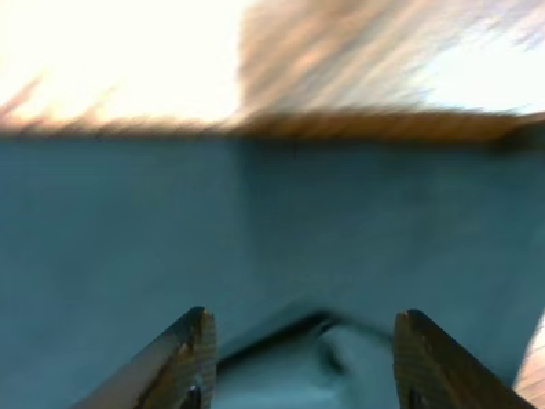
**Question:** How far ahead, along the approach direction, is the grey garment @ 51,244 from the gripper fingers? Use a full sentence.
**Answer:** The approach depth from the fingertips to the grey garment @ 51,244 is about 7.8 centimeters.

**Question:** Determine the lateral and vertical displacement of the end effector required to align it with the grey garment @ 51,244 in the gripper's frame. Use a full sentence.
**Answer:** The gripper should go 10.2 centimeters to the left and 3.1 centimeters down.

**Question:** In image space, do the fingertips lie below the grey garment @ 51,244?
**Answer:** Yes.

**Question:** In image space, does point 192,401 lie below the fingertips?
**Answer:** Yes.

